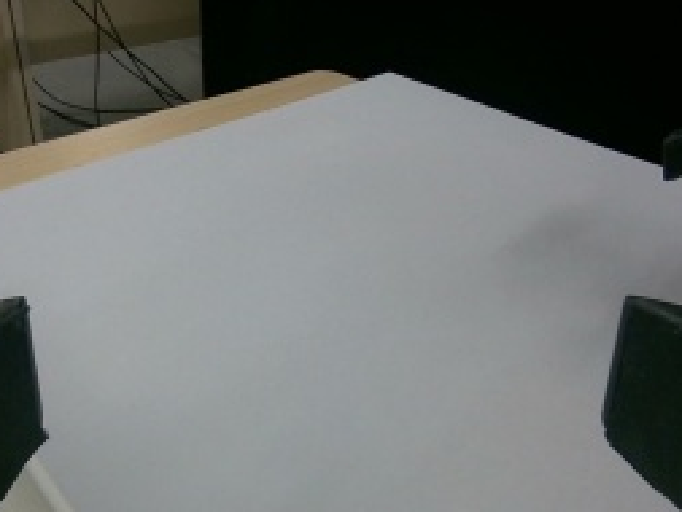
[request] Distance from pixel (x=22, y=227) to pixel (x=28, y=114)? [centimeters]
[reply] 147.5 cm.
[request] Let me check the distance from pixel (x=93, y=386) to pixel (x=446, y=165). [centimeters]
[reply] 36.6 cm.
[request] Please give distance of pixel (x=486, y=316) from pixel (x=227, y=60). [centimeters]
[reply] 130.0 cm.
